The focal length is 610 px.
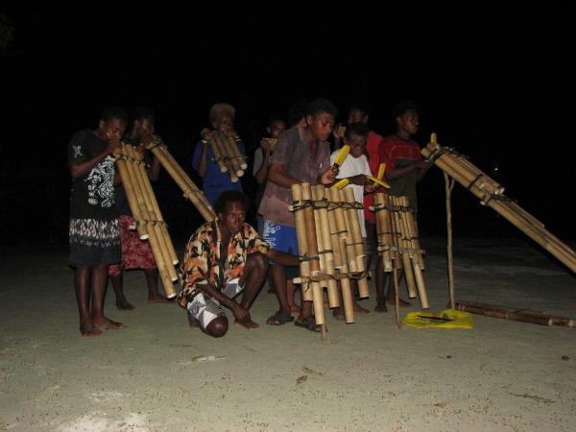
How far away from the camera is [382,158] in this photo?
220 inches

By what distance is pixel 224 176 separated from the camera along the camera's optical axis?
5848mm

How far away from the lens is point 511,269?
8320mm

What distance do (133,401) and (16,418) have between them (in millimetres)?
589

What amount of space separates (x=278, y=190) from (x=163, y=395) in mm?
2135

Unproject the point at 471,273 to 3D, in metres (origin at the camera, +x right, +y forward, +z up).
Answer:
(2.43, 8.02, -0.76)

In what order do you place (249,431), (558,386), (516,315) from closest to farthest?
(249,431)
(558,386)
(516,315)

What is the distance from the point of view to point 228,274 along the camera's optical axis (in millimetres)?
5012

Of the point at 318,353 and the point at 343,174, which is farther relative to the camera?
the point at 343,174

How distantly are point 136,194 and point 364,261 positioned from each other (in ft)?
6.21

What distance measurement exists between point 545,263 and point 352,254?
17.5 feet

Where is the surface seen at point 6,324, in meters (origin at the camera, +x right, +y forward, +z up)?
(-2.43, 5.21, -0.93)

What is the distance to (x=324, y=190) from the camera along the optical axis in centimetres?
463

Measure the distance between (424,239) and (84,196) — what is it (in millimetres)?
9235

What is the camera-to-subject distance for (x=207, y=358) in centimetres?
413

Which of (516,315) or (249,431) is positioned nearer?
(249,431)

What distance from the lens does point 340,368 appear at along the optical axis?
3.91 m

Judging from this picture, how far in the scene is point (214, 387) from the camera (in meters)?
3.56

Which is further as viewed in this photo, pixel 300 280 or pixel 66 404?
pixel 300 280

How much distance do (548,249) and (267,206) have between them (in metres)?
2.35

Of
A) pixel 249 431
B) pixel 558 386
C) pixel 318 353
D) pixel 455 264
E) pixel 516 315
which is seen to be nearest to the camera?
pixel 249 431

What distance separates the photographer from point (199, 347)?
444cm

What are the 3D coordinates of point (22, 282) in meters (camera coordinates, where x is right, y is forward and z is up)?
(-3.24, 7.39, -0.81)
